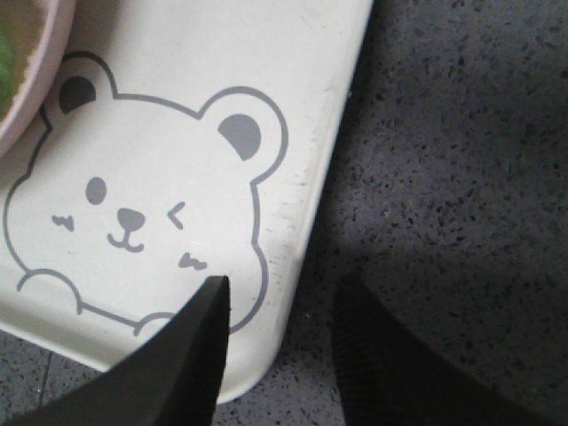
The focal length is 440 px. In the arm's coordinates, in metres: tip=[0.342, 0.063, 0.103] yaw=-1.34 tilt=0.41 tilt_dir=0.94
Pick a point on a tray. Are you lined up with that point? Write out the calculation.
Tray: at (166, 169)
Where the gripper would land: (307, 280)
Gap right in the image ≈ -0.056 m
Gap up in the image ≈ 0.038 m
Image right, in the arm's axes = (cos(yaw), sin(yaw)) = (cos(-1.34), sin(-1.34)) = (0.229, -0.973)
Image up, in the arm's axes = (-sin(yaw), cos(yaw)) = (0.973, 0.229)
Move = gap right * image right + gap up * image up = -0.056 * (0.229, -0.973) + 0.038 * (0.973, 0.229) = (0.024, 0.063) m
Goal = tip + move = (0.342, 0.063) + (0.024, 0.063) = (0.366, 0.126) m
Length of the move = sqrt(0.024^2 + 0.063^2) = 0.067 m
Lined up (within 0.02 m)? 0.067 >= 0.02, so no
